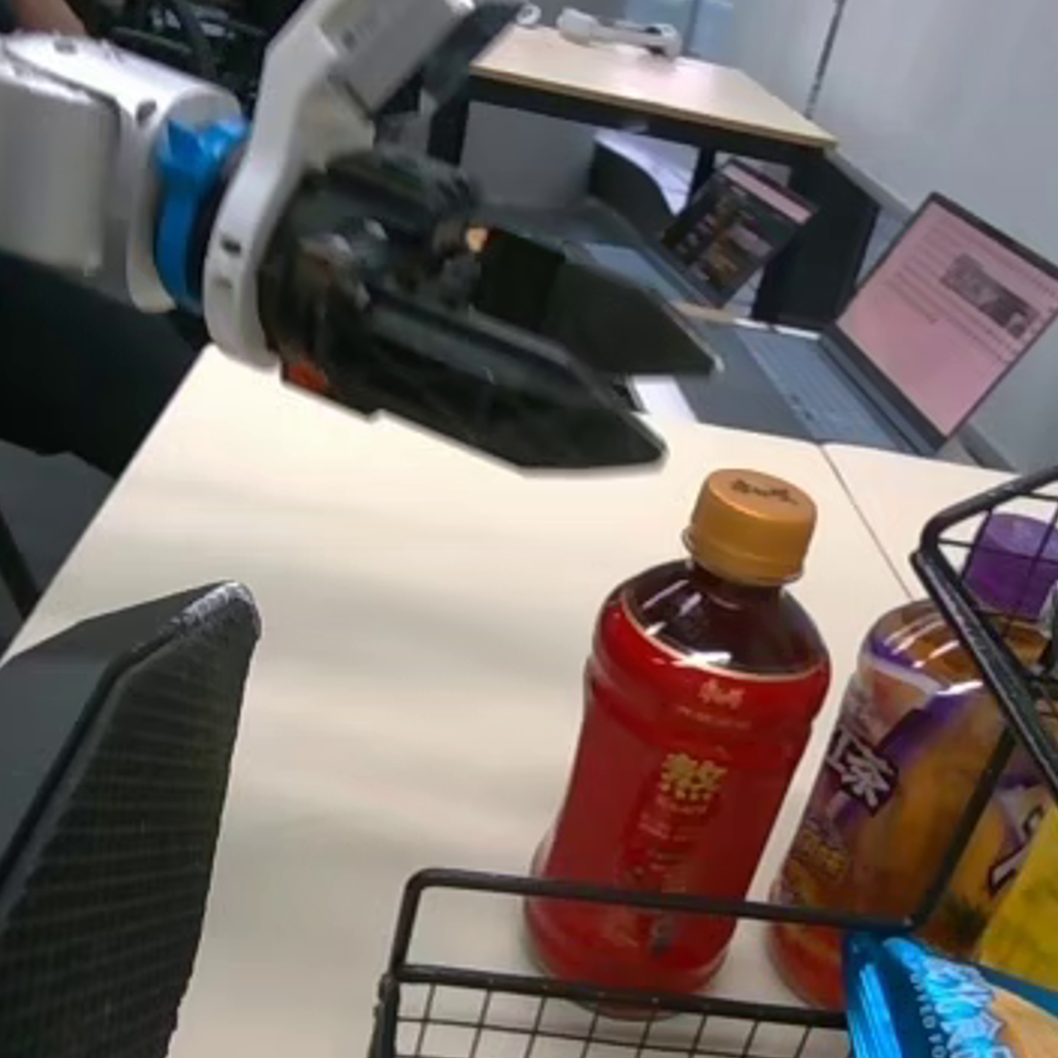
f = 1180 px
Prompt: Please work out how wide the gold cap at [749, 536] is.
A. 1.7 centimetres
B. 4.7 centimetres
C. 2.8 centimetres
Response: C

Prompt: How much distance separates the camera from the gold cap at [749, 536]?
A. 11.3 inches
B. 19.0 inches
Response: A

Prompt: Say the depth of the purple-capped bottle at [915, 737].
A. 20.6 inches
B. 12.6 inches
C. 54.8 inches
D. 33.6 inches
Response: B

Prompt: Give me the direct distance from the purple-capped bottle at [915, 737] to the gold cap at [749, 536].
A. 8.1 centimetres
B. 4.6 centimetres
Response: A

